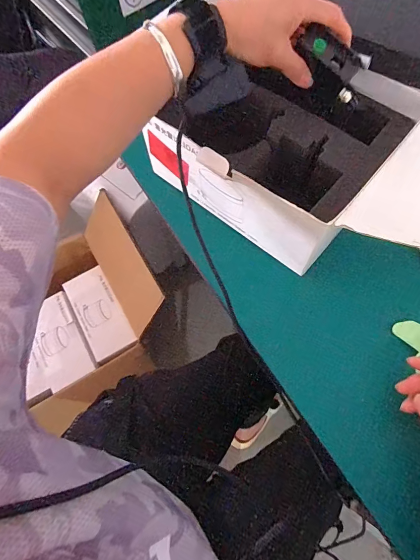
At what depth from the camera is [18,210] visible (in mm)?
237

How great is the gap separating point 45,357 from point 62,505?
32.73 inches

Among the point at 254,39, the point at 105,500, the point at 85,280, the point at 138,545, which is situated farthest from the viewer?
the point at 85,280

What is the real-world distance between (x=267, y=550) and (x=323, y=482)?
0.428 feet

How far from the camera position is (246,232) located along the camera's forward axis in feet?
1.45

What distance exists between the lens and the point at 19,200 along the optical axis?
0.24 meters

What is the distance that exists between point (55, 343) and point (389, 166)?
0.90 meters

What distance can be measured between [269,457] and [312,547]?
13.1cm

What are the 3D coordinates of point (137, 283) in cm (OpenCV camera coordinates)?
(-21.8, 1.1, 103.4)

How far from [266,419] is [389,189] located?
0.83m

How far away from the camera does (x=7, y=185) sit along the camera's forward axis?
0.24 m

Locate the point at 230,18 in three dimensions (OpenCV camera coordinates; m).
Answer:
(0.018, -0.227, 0.297)

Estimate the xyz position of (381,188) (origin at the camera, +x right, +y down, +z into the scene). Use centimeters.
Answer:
(16.5, -8.8, 32.9)

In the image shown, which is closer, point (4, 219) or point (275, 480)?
point (4, 219)

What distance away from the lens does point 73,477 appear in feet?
0.69

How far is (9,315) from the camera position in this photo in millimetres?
208

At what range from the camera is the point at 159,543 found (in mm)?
261

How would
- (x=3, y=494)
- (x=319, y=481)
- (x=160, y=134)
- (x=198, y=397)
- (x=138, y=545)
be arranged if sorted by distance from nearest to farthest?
1. (x=3, y=494)
2. (x=138, y=545)
3. (x=160, y=134)
4. (x=319, y=481)
5. (x=198, y=397)

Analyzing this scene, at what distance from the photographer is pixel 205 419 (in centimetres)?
62.4

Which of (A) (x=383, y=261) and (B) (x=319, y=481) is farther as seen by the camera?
(B) (x=319, y=481)

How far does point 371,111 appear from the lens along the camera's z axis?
0.39m

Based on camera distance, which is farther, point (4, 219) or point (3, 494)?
point (4, 219)

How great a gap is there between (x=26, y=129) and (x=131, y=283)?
31.61 inches
